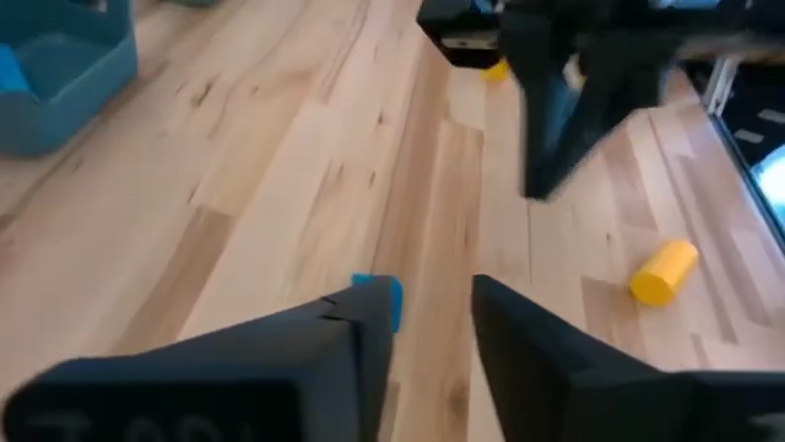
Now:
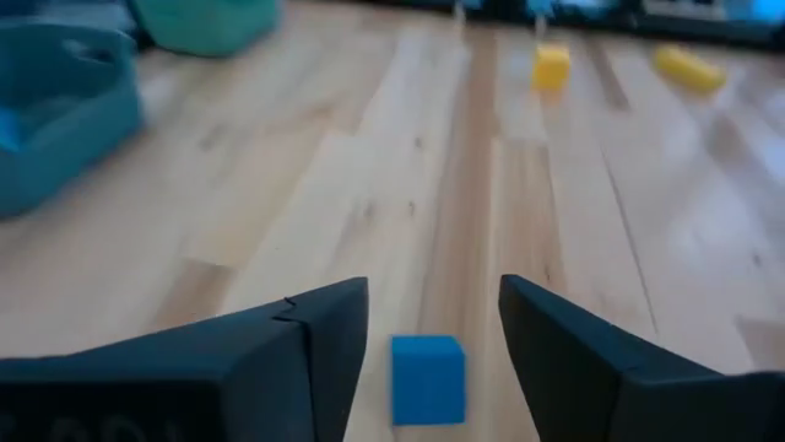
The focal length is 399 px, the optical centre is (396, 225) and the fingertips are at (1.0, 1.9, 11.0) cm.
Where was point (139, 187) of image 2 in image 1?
[144, 136]
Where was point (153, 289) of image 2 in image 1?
[169, 231]
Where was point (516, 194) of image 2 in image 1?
[454, 172]
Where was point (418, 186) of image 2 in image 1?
[379, 158]
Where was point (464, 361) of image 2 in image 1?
[402, 296]
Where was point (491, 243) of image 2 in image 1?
[430, 210]
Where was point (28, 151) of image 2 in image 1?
[52, 103]
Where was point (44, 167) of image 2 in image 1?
[68, 116]
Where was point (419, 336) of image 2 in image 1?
[372, 275]
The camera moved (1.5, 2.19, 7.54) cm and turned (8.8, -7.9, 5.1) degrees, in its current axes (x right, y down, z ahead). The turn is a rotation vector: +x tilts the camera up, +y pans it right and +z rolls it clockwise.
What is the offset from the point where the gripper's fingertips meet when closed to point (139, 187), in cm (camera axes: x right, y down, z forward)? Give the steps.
In image 1: (144, 136)
Lens distortion: small
Corrected for the turn = (144, 136) rotated by (-8.8, 7.9, -5.1) degrees = (215, 221)
Disparity in x = 215 − 139 = 76 px
Pixels from centre = 215 − 396 = -181 px
Depth = (focal length × move right − pixels from centre × move ahead) ÷ disparity = (399 × 1.5 − (-181) × 7.54) ÷ 76 = (598.5 − (-1364.74)) ÷ 76 = 1963.24 ÷ 76 = 25.8 cm
Right of the camera ≈ -16.8 cm
Down from the camera ≈ -2.5 cm
Offset = (right, down, depth) − fingertips = (-16.8, -2.5, 25.8) − (1.0, 1.9, 11.0) = (-17.8, -4.4, 14.8) cm
Is that point where the fingertips would close? no
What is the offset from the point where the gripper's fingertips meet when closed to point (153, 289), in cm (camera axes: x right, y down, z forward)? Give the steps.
In image 1: (169, 231)
Lens distortion: small
Corrected for the turn = (169, 231) rotated by (-8.8, 7.9, -5.1) degrees = (238, 308)
Disparity in x = 238 − 153 = 85 px
Pixels from centre = 238 − 396 = -158 px
Depth = (focal length × move right − pixels from centre × move ahead) ÷ disparity = (399 × 1.5 − (-158) × 7.54) ÷ 85 = (598.5 − (-1191.32)) ÷ 85 = 1789.82 ÷ 85 = 21.1 cm
Right of the camera ≈ -13.0 cm
Down from the camera ≈ 3.4 cm
Offset = (right, down, depth) − fingertips = (-13.0, 3.4, 21.1) − (1.0, 1.9, 11.0) = (-14.0, 1.5, 10.1) cm
Is that point where the fingertips would close? no
